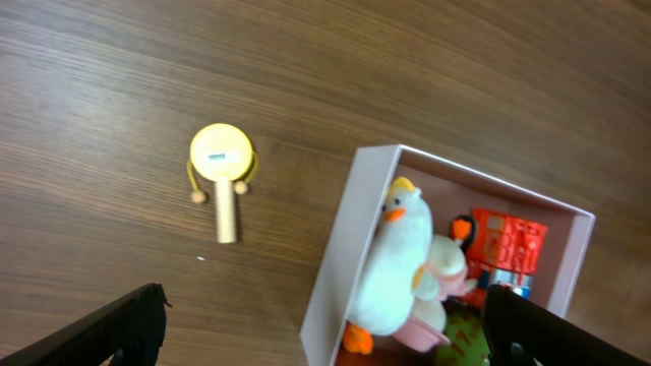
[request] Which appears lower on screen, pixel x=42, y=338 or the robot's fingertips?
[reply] Pixel x=42, y=338 is lower in the photo.
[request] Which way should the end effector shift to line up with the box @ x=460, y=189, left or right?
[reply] Hmm, right.
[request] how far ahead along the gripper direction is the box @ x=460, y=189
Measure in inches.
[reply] 9.5in or so.
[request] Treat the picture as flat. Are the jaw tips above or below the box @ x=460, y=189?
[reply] The jaw tips appear below the box @ x=460, y=189 in the picture.
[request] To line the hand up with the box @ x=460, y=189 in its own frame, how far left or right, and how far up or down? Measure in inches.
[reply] You'd move 5.6in to the right and 3.4in down.
